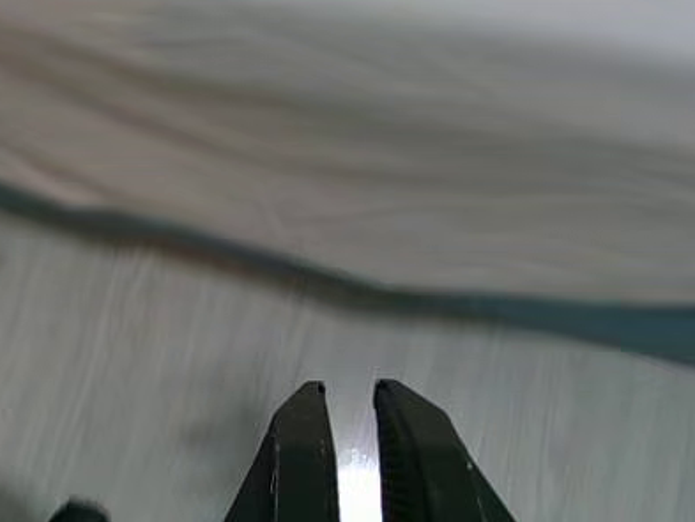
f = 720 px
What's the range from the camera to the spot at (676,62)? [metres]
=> 0.314
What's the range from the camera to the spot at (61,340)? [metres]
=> 0.698
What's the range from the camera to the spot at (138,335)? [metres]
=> 0.703
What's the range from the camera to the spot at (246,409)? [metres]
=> 0.689
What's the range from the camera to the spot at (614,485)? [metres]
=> 0.696
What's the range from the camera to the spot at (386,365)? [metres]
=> 0.712
